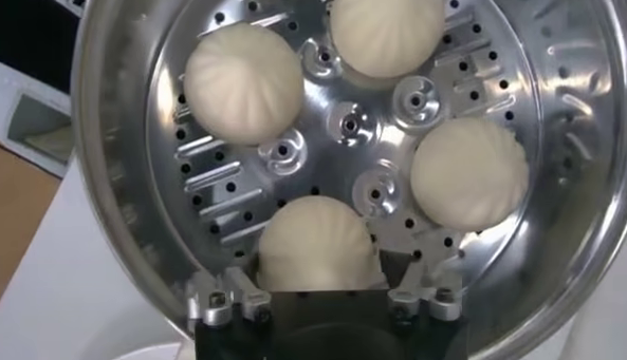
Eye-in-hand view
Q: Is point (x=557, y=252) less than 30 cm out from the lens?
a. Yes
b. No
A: a. Yes
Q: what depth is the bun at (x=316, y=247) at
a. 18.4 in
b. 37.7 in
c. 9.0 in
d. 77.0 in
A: c. 9.0 in
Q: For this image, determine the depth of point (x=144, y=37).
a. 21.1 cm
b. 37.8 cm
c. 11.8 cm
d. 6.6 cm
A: a. 21.1 cm
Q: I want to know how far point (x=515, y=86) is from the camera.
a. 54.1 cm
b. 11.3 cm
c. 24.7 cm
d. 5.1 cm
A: c. 24.7 cm
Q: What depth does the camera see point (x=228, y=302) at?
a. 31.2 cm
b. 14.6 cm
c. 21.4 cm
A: b. 14.6 cm
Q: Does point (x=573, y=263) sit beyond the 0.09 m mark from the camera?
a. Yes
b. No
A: a. Yes
